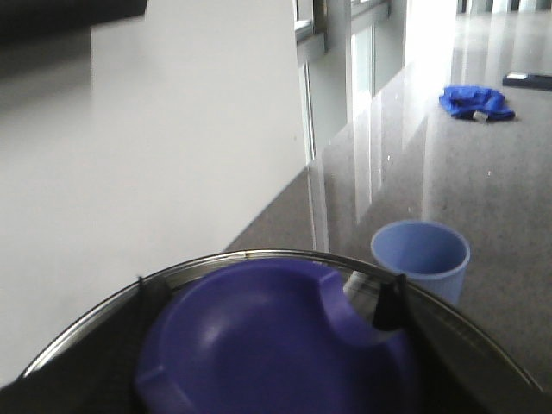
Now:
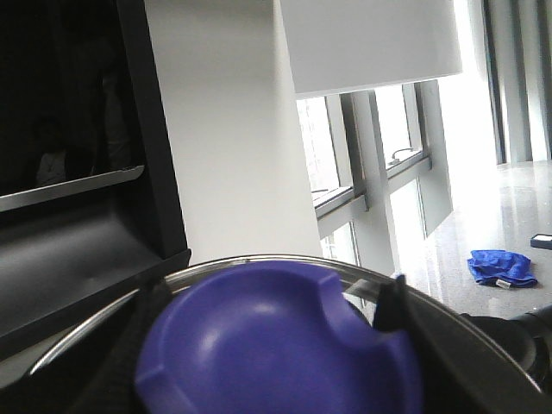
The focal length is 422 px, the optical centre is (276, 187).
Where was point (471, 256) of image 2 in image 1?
[443, 92]
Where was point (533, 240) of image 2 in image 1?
[505, 78]
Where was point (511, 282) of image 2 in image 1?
[488, 114]
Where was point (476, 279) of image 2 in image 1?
[450, 114]
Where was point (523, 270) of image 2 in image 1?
[500, 104]
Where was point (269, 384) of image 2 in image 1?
moved
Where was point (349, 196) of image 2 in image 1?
[308, 33]
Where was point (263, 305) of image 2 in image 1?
moved
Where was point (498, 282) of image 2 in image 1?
[475, 115]
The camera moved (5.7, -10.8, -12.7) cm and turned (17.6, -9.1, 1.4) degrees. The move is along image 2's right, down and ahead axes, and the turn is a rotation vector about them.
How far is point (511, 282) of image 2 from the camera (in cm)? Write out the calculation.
Same point in image 1: (488, 114)
Lens distortion: small
Corrected for the turn = (488, 114) rotated by (-17.6, 9.1, -1.4) degrees = (578, 238)
Parallax in x = 578 - 511 = 67 px
Pixels from centre = 578 - 276 = 302 px
Depth = (focal length * move right - pixels from centre * move ahead) / parallax = (422 * 5.7 - 302 * (-12.7)) / 67 = (2405.4 - (-3835.4)) / 67 = 6240.8 / 67 = 93.1 cm
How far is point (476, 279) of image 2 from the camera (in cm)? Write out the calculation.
Same point in image 1: (450, 114)
Lens distortion: small
Corrected for the turn = (450, 114) rotated by (-17.6, 9.1, -1.4) degrees = (533, 239)
Parallax in x = 533 - 476 = 57 px
Pixels from centre = 533 - 276 = 257 px
Depth = (focal length * move right - pixels from centre * move ahead) / parallax = (422 * 5.7 - 257 * (-12.7)) / 57 = (2405.4 - (-3263.9)) / 57 = 5669.3 / 57 = 99.5 cm
